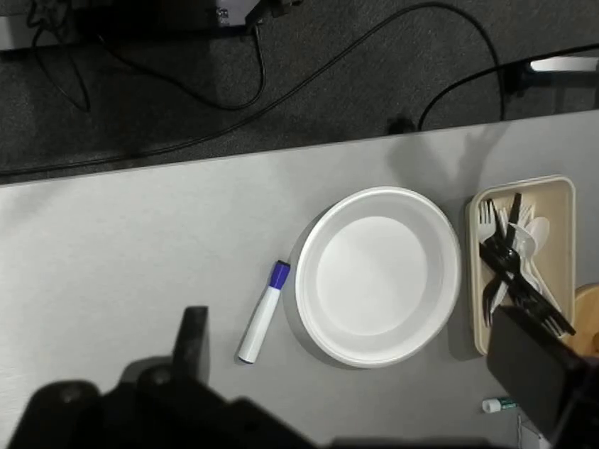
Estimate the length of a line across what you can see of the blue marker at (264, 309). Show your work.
Physical span ≈ 13.1 cm
Edge pixels: (244, 363), (282, 261)
Span in the image = √((282 - 244)² + (363 - 261)²) = 109 px
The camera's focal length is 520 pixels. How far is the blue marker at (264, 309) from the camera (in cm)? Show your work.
Distance = focal length · physical span / span in the image = 520 · 13.1 / 109 = 62.5 cm
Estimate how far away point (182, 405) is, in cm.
10.5
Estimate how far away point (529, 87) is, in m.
1.452
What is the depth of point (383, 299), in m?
0.672
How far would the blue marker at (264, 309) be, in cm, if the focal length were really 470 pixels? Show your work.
Distance = focal length · physical span / span in the image = 470 · 13.1 / 109 = 56.5 cm
